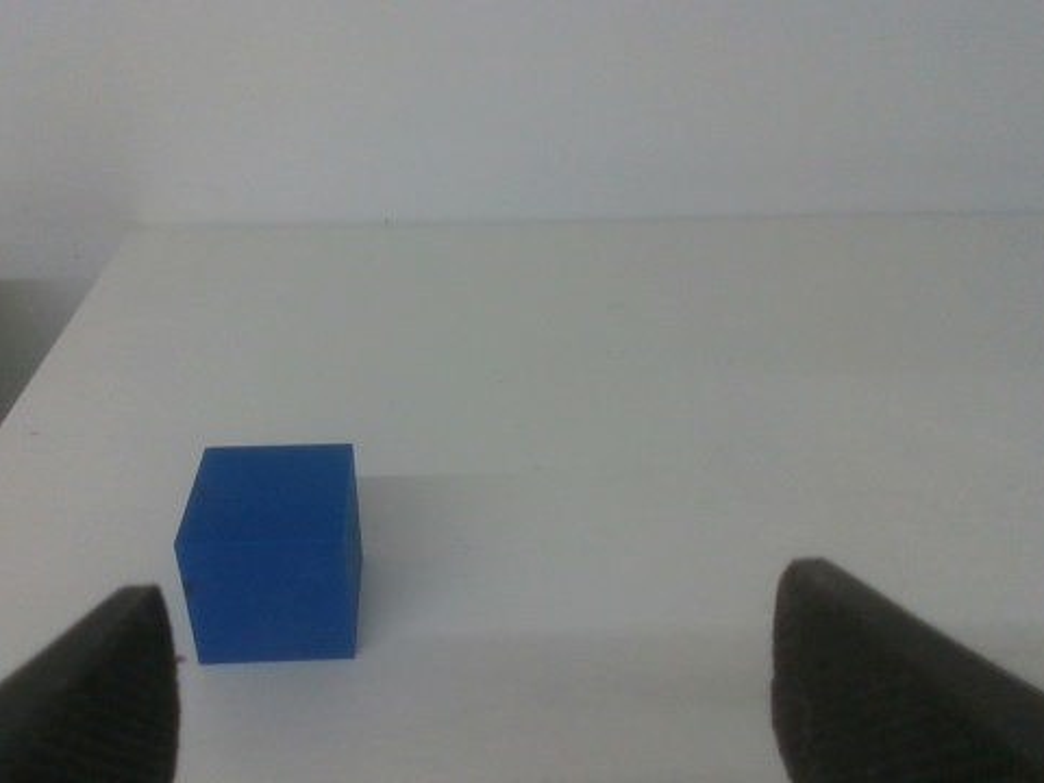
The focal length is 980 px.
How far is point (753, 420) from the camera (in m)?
0.43
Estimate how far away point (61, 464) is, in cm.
42.2
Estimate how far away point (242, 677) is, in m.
0.32
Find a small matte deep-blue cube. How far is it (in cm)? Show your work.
Pixel: (270, 551)
Edge pixels: (263, 447), (272, 660)
Span in the image = sqrt((272 - 263)**2 + (660 - 447)**2) = 213 px
Real span ~ 7.0 cm
Depth = focal length * real span / span in the image = 980 * 7.0 / 213 = 32.2 cm
